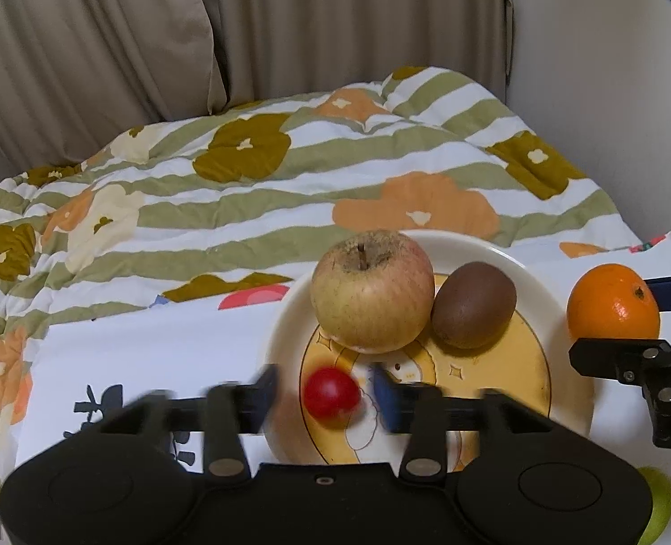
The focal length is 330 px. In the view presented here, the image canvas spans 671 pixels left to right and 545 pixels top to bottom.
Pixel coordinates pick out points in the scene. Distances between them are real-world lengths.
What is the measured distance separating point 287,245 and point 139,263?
1.005ft

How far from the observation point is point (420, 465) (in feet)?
0.195

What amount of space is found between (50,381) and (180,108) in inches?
39.71

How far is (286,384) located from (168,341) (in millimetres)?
115

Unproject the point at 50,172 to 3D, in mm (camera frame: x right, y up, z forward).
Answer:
(-1130, 431, 927)

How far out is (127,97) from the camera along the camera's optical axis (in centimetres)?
88.9

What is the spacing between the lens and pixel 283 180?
0.677 metres

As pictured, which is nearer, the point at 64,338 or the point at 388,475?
the point at 388,475

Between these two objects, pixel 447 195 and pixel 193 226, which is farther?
pixel 193 226

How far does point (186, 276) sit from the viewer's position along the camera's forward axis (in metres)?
0.553

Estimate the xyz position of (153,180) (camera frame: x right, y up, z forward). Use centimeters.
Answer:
(-45.4, 23.9, 72.8)

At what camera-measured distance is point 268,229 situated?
0.574 m

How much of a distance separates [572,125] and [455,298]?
100.7cm

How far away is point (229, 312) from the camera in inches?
9.89

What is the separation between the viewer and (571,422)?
0.139 meters

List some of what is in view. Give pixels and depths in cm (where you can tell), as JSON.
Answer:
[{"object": "small red fruit", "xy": [331, 398], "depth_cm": 16.5}, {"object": "green fruit", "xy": [658, 509]}, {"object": "white printed cloth", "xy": [142, 357], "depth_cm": 22.5}, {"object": "kiwi", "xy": [473, 304], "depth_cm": 18.4}, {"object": "plate", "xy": [566, 343]}, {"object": "apple", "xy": [371, 292], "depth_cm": 16.7}]

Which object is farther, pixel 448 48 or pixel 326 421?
pixel 448 48

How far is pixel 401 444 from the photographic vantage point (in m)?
0.166
